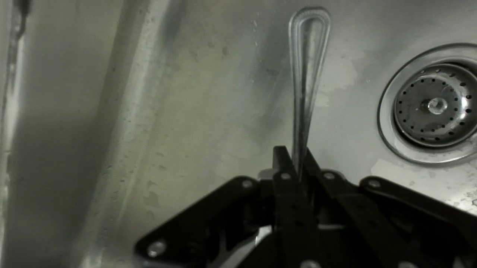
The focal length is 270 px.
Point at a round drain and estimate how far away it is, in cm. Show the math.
Pixel: (436, 105)
Endpoints: (427, 51), (427, 163)
Span in the image = 163 - 51 = 112 px
Actual span ~ 10.9 cm
Distance from the camera = focal length * actual span / span in the image = 270 * 10.9 / 112 = 26.3 cm
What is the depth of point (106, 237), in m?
0.324
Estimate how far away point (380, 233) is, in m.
0.084
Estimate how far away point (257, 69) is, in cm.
24.8
